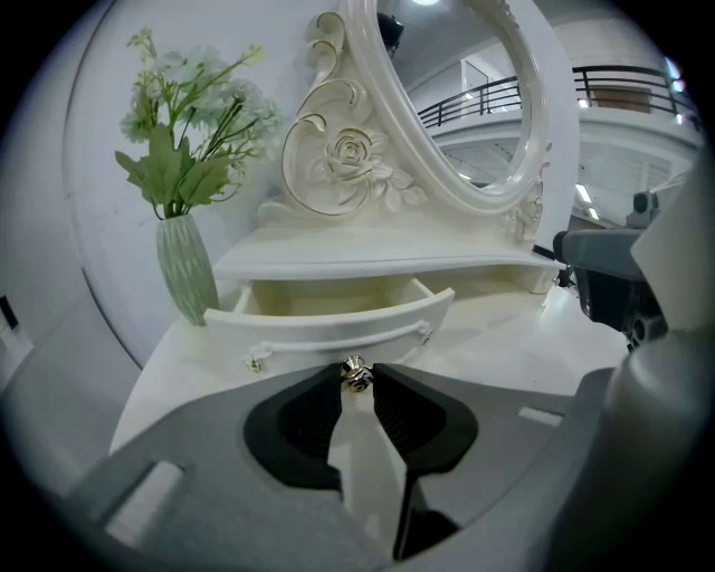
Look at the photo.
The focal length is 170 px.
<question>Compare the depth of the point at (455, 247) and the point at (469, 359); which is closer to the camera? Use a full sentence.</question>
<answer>Comparing the point at (455, 247) with the point at (469, 359), the nearer to the camera is the point at (469, 359).</answer>
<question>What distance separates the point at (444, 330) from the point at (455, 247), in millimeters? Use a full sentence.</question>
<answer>The real-world distance between the point at (444, 330) and the point at (455, 247) is approximately 110 mm.</answer>
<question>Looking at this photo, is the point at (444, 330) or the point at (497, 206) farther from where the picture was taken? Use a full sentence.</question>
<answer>Of the point at (444, 330) and the point at (497, 206), the camera is farther from the point at (497, 206).</answer>
